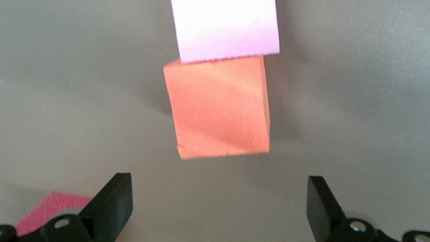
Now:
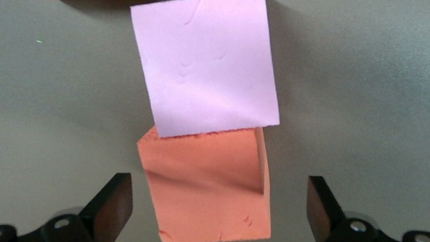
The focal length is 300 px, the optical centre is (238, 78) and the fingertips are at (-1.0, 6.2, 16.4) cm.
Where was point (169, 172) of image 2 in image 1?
[188, 92]
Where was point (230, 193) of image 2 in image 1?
[236, 112]
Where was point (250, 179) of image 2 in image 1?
[253, 100]
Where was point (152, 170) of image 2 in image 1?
[174, 91]
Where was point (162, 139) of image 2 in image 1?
[184, 65]
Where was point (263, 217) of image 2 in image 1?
[264, 134]
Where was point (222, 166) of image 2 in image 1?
[231, 88]
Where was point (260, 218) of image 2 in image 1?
[260, 134]
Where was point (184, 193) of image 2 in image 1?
[200, 111]
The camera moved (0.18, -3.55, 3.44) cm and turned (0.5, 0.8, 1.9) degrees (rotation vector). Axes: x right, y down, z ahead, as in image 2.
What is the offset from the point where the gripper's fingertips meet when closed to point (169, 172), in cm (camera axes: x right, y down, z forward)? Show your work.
In image 1: (188, 92)
Lens distortion: small
With the camera's turn undone = (188, 92) rotated by (-0.5, -0.8, -1.9) degrees = (184, 96)
Disparity in y = 96 − 172 = -76 px
Pixels from centre = 96 − 78 = 18 px
Depth = (focal length × move down − pixels from centre × move ahead) / disparity = (300 × (-3.55) − 18 × 3.44) / (-76) = (-1065 − 61.92) / (-76) = -1126.92 / (-76) = 14.8 cm
Right of the camera = (x − centre x) × depth / focal length = (169 − 238) × 14.8 / 300 = -3.4 cm
Down from the camera = (y − centre y) × depth / focal length = (172 − 78) × 14.8 / 300 = 4.6 cm
Offset = (right, down, depth) − fingertips = (-3.4, 4.6, 14.8) − (-1.0, 6.2, 16.4) = (-2.4, -1.6, -1.6) cm
Between the fingers? maybe
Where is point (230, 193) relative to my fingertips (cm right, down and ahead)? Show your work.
In image 1: (236, 112)
Lens distortion: small
With the camera's turn undone = (236, 112) rotated by (-0.5, -0.8, -1.9) degrees = (233, 115)
Disparity in y = 115 − 193 = -78 px
Pixels from centre = 115 − 78 = 37 px
Depth = (focal length × move down − pixels from centre × move ahead) / disparity = (300 × (-3.55) − 37 × 3.44) / (-78) = (-1065 − 127.28) / (-78) = -1192.28 / (-78) = 15.3 cm
Right of the camera = (x − centre x) × depth / focal length = (230 − 238) × 15.3 / 300 = -0.4 cm
Down from the camera = (y − centre y) × depth / focal length = (193 − 78) × 15.3 / 300 = 5.9 cm
Offset = (right, down, depth) − fingertips = (-0.4, 5.9, 15.3) − (-1.0, 6.2, 16.4) = (0.6, -0.3, -1.1) cm
Between the fingers? yes
